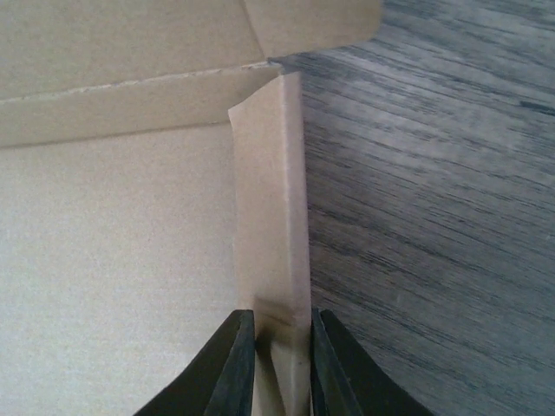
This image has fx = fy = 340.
the box at (153, 195) forward distance from tips along the gripper's axis (cm):
4.5
L/R of the box at (153, 195) w.r.t. gripper:
left
